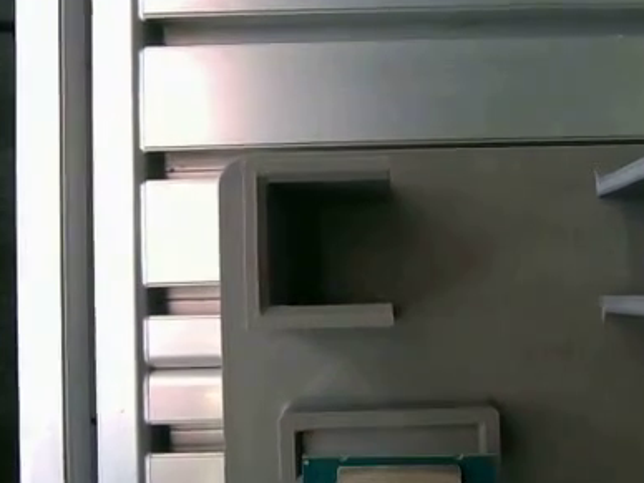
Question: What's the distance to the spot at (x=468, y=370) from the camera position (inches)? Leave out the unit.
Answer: 7.1

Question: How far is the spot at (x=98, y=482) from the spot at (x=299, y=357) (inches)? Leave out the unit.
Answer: 2.8

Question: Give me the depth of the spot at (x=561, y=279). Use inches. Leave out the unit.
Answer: 7.1

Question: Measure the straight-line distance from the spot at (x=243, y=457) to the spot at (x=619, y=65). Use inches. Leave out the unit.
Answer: 6.2

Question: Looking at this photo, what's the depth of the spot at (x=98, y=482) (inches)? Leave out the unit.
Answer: 7.7

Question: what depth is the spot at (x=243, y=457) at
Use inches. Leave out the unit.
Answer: 7.2

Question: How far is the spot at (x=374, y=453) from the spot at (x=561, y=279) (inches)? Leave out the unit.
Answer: 2.8

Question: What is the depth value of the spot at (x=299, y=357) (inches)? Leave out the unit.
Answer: 7.3

